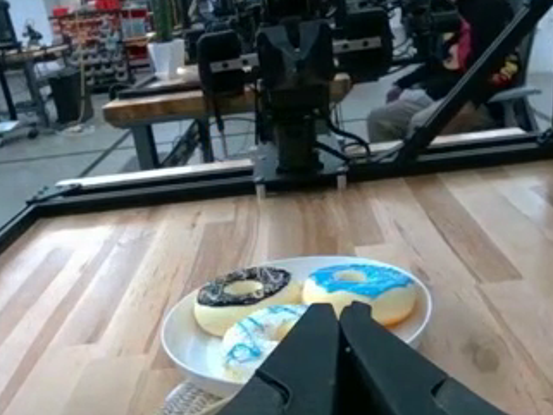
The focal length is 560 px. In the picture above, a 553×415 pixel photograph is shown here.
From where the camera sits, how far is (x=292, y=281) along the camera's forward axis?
431 mm

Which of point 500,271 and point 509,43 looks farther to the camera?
point 509,43

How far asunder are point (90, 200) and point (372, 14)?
472 mm

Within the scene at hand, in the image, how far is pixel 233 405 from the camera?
0.214ft

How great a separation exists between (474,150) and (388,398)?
0.754 meters

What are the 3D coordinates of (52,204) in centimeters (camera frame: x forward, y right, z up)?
(81.2, -32.2, 0.4)

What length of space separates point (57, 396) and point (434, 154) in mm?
571

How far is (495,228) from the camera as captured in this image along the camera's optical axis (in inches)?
22.07

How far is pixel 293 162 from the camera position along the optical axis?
752 mm

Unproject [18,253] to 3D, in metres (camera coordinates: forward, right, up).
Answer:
(0.676, -0.311, -0.057)

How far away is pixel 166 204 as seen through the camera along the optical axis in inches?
30.46

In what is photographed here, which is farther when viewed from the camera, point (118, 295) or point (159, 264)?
point (159, 264)

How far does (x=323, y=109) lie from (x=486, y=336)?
403 mm

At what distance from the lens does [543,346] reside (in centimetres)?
37.2

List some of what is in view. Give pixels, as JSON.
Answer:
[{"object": "seated person", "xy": [467, 12]}]

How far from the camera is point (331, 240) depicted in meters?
0.586

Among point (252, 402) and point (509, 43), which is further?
point (509, 43)

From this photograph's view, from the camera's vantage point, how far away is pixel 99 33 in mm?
4402
